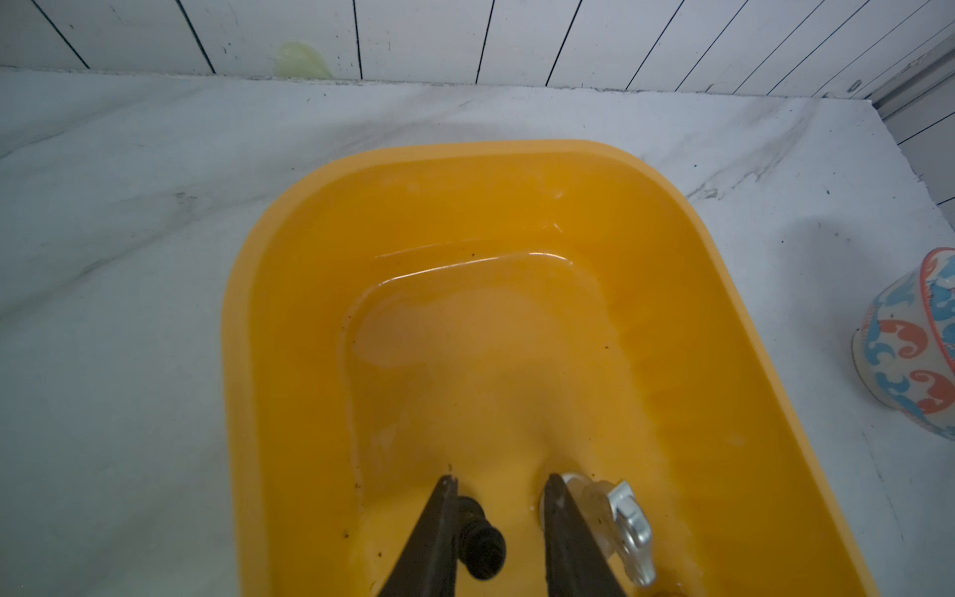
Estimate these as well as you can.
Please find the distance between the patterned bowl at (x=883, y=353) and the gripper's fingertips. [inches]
10.4 in

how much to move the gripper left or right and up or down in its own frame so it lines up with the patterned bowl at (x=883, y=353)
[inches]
right 9.4 in and down 1.3 in

